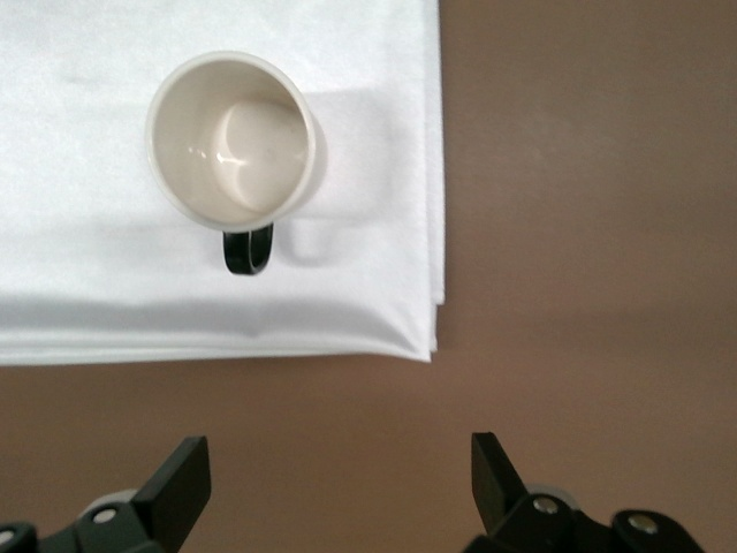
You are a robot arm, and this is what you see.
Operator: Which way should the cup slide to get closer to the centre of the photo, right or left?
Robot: right
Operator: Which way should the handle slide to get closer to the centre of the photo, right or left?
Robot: right
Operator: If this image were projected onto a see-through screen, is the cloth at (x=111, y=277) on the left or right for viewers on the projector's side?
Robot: left
